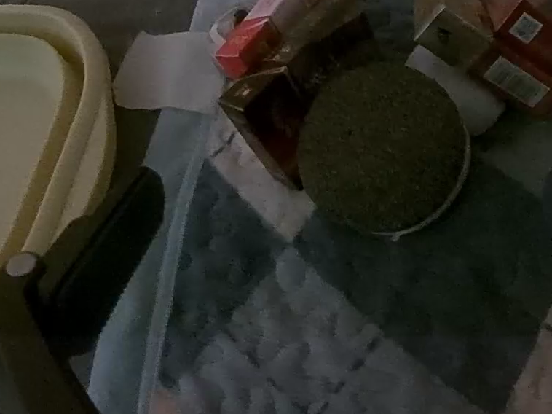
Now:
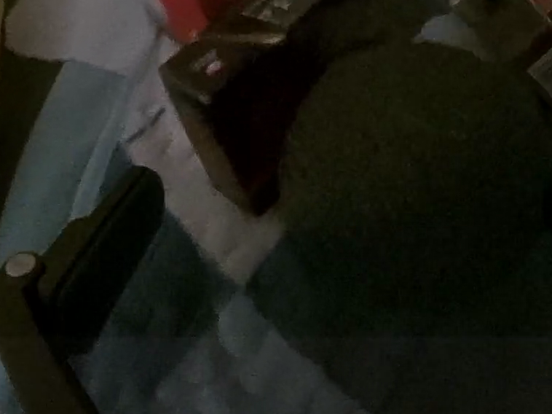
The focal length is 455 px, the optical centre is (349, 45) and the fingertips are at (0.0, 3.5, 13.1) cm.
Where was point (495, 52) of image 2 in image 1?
[455, 67]
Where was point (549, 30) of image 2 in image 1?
[493, 46]
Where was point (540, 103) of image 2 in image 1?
[499, 99]
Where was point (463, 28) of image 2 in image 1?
[428, 53]
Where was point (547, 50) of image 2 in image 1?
[494, 61]
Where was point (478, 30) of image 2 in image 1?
[439, 53]
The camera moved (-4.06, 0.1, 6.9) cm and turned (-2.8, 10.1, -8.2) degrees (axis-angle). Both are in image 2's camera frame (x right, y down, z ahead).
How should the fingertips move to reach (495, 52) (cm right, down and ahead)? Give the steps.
Match in image 1: (455, 67)
Lens distortion: small
Without the rotation = (455, 67) rotated by (2.8, -10.1, 8.2) degrees = (371, 53)
Shift in x = 371 - 495 = -124 px
Pixels from centre = 371 - 349 = 22 px
Depth = (focal length · move right - pixels from centre · move ahead) / shift = (455 · (-4.06) - 22 · 6.9) / (-124) = (-1847.3 - 151.8) / (-124) = -1999.1 / (-124) = 16.1 cm
Right of the camera ≈ 5.4 cm
Down from the camera ≈ 0.3 cm
From the fingertips = (right, down, depth) - fingertips = (5.4, 0.3, 16.1) - (0.0, 3.5, 13.1) = (5.4, -3.2, 3.0) cm
Between the fingers? no
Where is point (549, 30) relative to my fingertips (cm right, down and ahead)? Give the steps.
Match in image 1: (493, 46)
Lens distortion: large, but it mostly cancels out here
Without the rotation = (493, 46) rotated by (2.8, -10.1, 8.2) degrees = (409, 38)
Shift in x = 409 - 549 = -140 px
Pixels from centre = 409 - 349 = 60 px
Depth = (focal length · move right - pixels from centre · move ahead) / shift = (455 · (-4.06) - 60 · 6.9) / (-140) = (-1847.3 - 414) / (-140) = -2261.3 / (-140) = 16.2 cm
Right of the camera ≈ 7.6 cm
Down from the camera ≈ -0.5 cm
From the fingertips = (right, down, depth) - fingertips = (7.6, -0.5, 16.2) - (0.0, 3.5, 13.1) = (7.6, -4.0, 3.1) cm
Between the fingers? no
